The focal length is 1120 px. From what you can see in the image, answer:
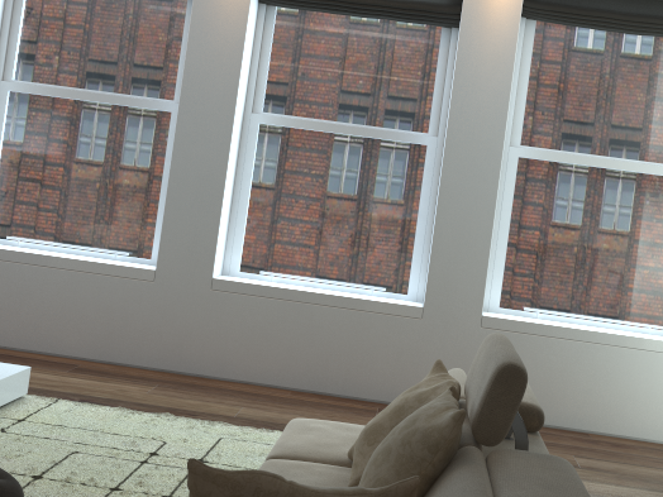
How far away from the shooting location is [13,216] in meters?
8.16

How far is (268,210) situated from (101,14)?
6.16 ft

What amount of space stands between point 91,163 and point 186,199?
87 centimetres

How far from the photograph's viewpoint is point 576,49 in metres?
7.79

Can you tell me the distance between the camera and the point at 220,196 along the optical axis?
768 centimetres

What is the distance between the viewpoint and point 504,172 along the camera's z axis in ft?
25.7

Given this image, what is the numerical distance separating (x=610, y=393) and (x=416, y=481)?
5.27 m

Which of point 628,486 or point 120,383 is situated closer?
point 628,486

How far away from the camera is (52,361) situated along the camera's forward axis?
300 inches

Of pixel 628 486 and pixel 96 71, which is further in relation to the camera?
pixel 96 71

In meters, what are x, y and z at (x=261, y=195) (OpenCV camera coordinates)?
(-0.50, -0.38, 7.99)

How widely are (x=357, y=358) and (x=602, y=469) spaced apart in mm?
1876

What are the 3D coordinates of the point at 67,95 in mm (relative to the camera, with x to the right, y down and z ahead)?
(-1898, -1103, 8074)

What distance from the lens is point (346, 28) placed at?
7.93 m

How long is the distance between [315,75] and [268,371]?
210cm

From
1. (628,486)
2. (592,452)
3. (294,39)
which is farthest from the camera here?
(294,39)

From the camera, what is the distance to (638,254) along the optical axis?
25.5 feet

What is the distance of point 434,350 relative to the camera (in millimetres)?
7594

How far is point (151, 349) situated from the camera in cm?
777

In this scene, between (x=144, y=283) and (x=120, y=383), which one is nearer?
(x=120, y=383)

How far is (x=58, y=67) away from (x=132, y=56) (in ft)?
1.79

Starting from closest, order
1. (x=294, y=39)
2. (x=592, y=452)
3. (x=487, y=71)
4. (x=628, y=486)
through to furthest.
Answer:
(x=628, y=486)
(x=592, y=452)
(x=487, y=71)
(x=294, y=39)

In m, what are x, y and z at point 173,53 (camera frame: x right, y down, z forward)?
(-1.14, -1.40, 8.04)
